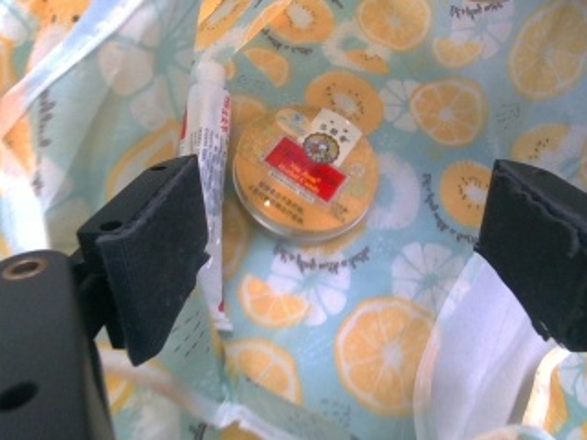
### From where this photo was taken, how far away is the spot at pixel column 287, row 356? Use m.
0.177

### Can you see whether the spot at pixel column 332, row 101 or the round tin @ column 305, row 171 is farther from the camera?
spot at pixel column 332, row 101

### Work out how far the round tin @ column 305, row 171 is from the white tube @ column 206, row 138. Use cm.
4.9

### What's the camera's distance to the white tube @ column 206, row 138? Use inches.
7.5

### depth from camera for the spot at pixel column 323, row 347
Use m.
0.181

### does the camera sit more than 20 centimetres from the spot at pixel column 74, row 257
No.

